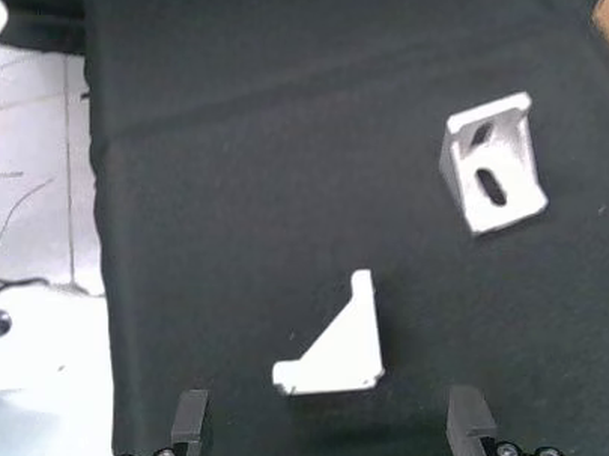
Straight-line distance, point [8, 169] to point [280, 226]? [mm] No need to be exact.
approximately 1080 millimetres

Need depth of point [536, 6] from the camera. [mm] No need to be exact.
approximately 317 millimetres

what is distance of point [391, 18] to the camera
[mm] No need to be exact.
approximately 322 millimetres

Does point [238, 288] or point [8, 169] sit farther from the camera?
point [8, 169]

How far away from the viewer does point [164, 330] sit? [mm] No need to be exact.
approximately 262 millimetres

Estimate the distance from the camera to point [280, 226]. [mm] No need to be exact.
approximately 278 millimetres

